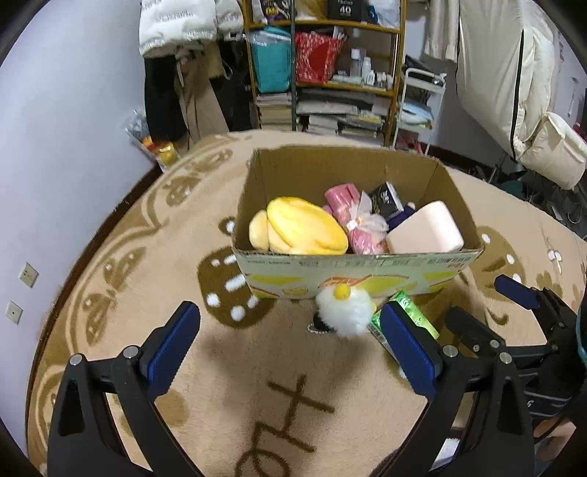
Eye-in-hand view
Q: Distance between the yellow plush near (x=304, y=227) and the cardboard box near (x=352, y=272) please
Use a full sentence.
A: distance from the yellow plush near (x=304, y=227) to the cardboard box near (x=352, y=272) is roughly 2.3 in
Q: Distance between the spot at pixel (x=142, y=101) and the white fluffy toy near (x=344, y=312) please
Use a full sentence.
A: distance from the spot at pixel (x=142, y=101) to the white fluffy toy near (x=344, y=312) is roughly 51.6 in
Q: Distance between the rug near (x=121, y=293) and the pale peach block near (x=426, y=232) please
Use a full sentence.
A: distance from the rug near (x=121, y=293) to the pale peach block near (x=426, y=232) is roughly 15.5 in
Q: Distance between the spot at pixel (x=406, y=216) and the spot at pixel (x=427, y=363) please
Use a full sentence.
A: distance from the spot at pixel (x=406, y=216) to the spot at pixel (x=427, y=363) is roughly 9.7 in
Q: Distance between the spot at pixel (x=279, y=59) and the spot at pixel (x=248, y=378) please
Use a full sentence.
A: distance from the spot at pixel (x=279, y=59) to the spot at pixel (x=248, y=378) is roughly 42.2 in
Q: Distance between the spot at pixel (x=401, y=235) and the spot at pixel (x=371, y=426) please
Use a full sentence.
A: distance from the spot at pixel (x=401, y=235) to the spot at pixel (x=371, y=426) is roughly 8.2 in
